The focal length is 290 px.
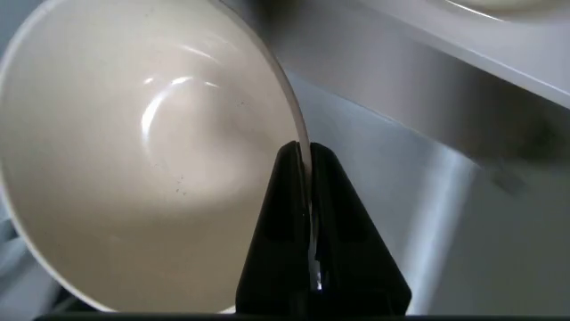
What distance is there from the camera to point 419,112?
476 mm

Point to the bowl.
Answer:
(151, 152)

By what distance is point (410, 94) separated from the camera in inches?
18.63

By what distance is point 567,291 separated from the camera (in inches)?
10.06

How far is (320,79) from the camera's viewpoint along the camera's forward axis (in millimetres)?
482

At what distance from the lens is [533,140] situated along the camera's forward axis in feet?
1.127
